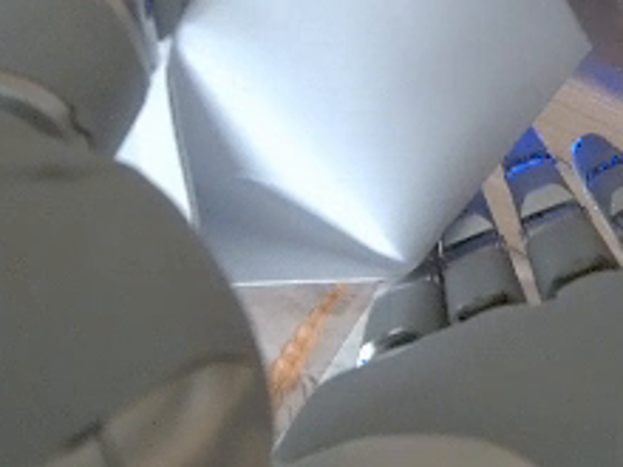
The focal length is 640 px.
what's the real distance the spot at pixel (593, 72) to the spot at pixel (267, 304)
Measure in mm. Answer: 466 millimeters
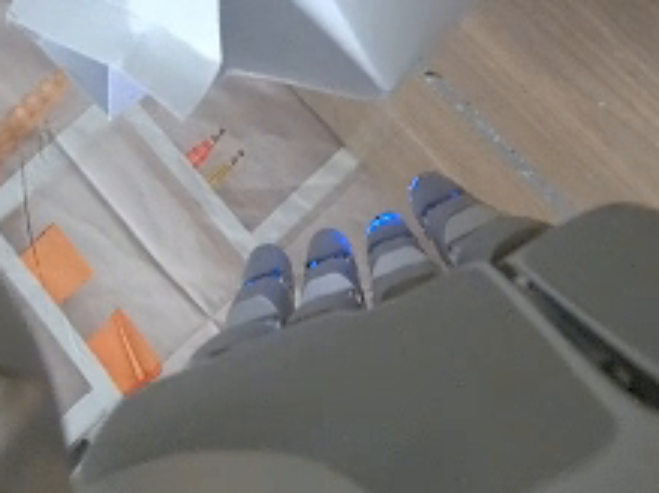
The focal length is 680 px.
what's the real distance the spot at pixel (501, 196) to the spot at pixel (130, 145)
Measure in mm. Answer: 335 millimeters
